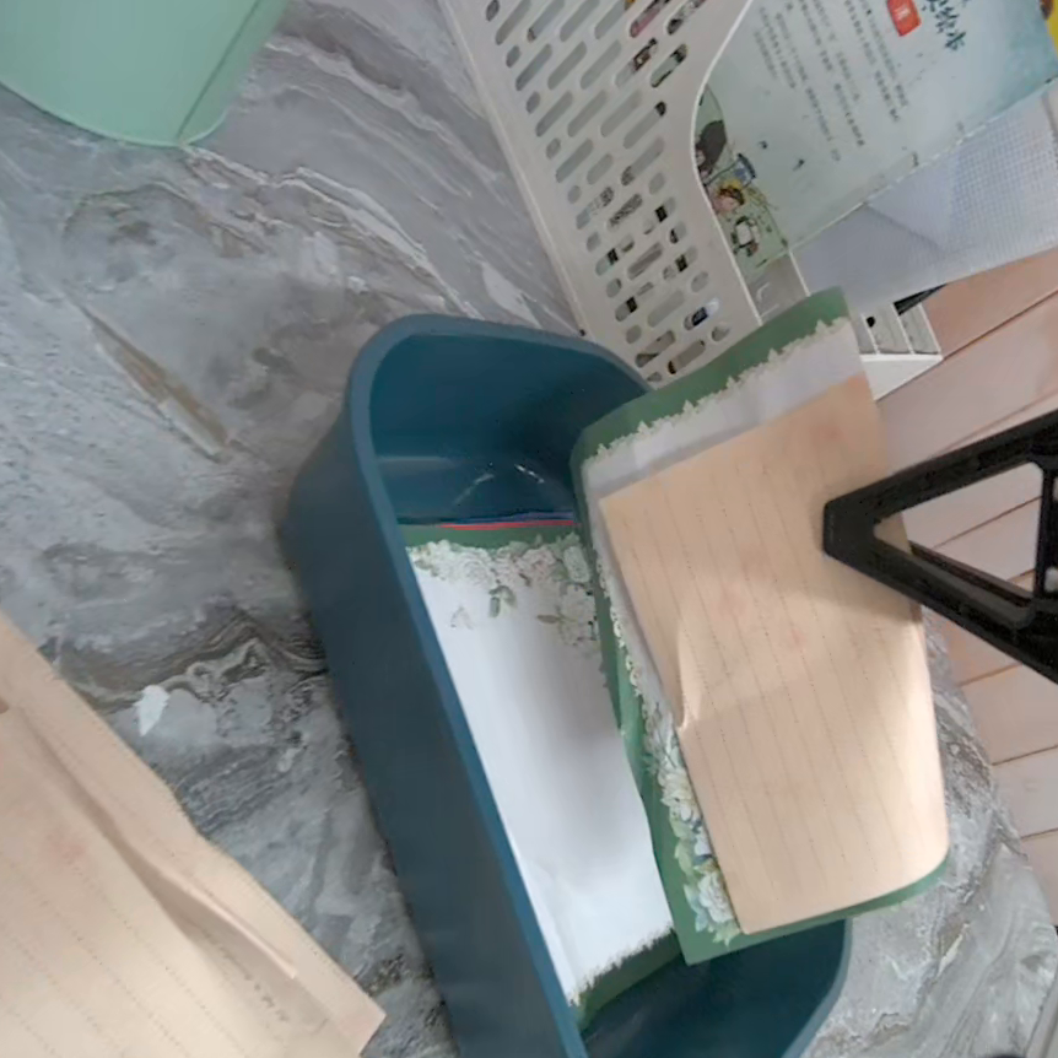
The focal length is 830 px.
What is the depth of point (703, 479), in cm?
24.0
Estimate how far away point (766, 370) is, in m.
0.234
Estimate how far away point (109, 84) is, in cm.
24.3
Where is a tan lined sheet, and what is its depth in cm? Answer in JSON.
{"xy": [789, 649], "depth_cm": 24.2}
